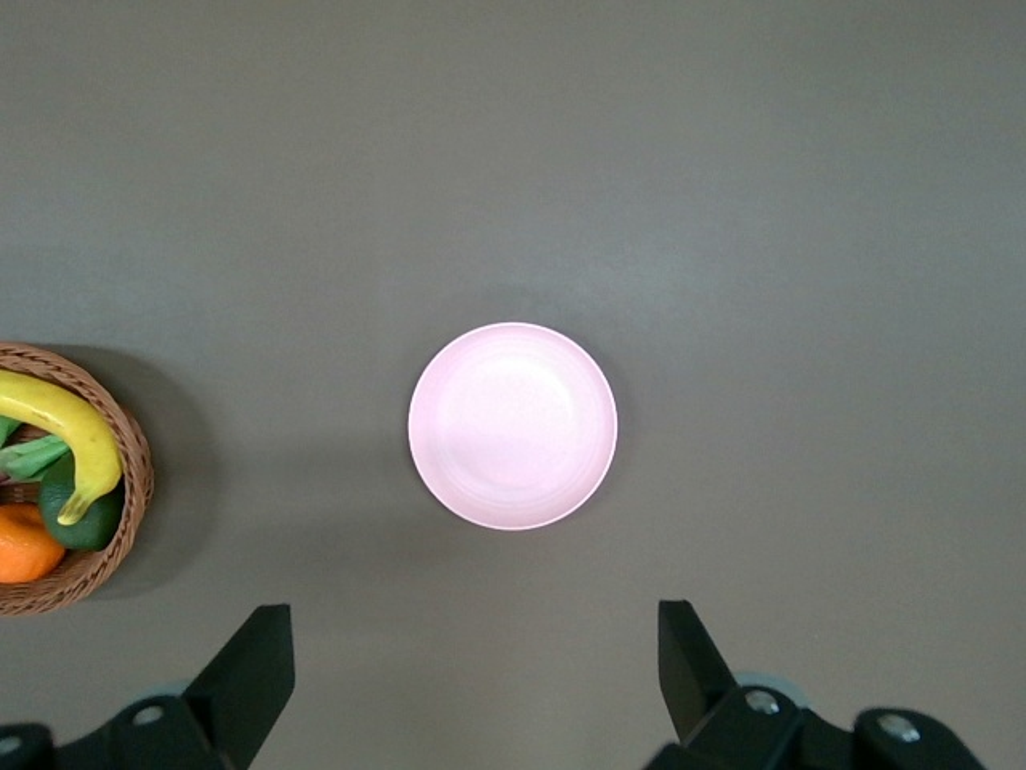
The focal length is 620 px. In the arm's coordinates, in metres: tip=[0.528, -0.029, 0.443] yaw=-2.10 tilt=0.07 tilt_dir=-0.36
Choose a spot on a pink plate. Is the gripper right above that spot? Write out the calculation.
Pink plate: pixel (510, 408)
Where the gripper would land: (507, 426)
Gap right in the image ~ 0.004 m
Gap up in the image ~ 0.017 m
Image right, in the arm's axes = (cos(yaw), sin(yaw)) = (cos(-2.10), sin(-2.10)) = (-0.505, -0.863)
Image up, in the arm's axes = (-sin(yaw), cos(yaw)) = (0.863, -0.505)
Move = gap right * image right + gap up * image up = 0.004 * (-0.505, -0.863) + 0.017 * (0.863, -0.505) = (0.013, -0.012) m
Goal = tip + move = (0.528, -0.029) + (0.013, -0.012) = (0.541, -0.041) m
Length of the move = sqrt(0.013**2 + (-0.012)**2) = 0.018 m
Lined up (within 0.02 m)? 0.018 < 0.02, so yes
